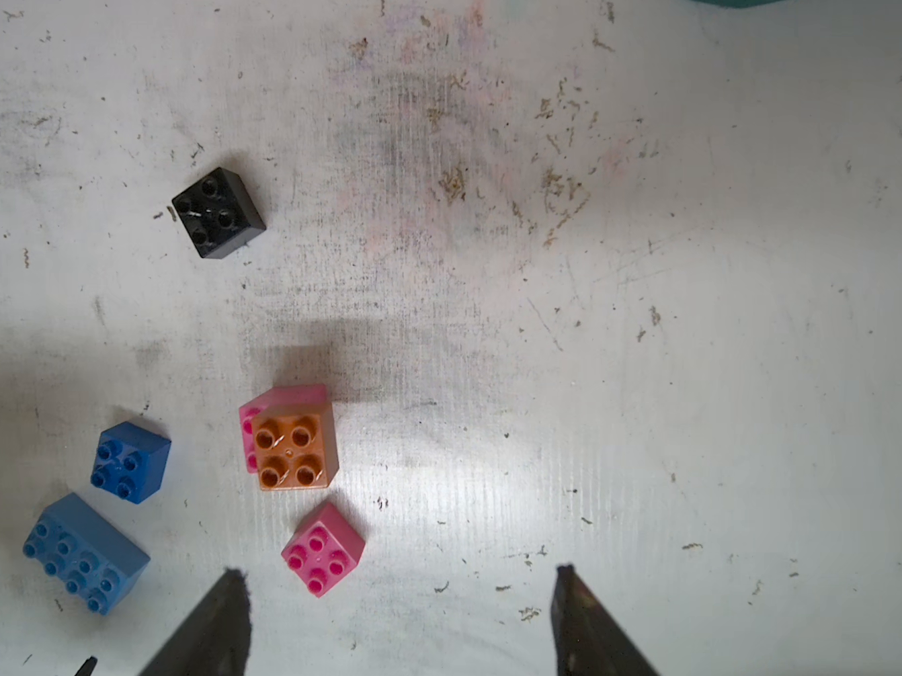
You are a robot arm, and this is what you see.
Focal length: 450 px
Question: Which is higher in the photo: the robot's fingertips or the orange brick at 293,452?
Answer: the orange brick at 293,452

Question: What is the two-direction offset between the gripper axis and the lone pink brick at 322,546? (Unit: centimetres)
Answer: 4.4 cm left and 11.0 cm down

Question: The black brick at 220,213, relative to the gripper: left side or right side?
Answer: left

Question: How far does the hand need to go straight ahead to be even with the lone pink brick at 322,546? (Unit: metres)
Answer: around 0.108 m

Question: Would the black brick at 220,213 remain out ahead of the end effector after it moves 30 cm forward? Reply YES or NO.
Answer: NO

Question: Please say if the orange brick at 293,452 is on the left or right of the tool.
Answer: left

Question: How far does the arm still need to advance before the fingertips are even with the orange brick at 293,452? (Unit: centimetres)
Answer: around 9.4 cm

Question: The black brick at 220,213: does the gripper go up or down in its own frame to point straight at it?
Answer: up

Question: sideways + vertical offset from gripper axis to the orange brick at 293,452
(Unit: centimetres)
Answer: 4.9 cm left and 4.0 cm down

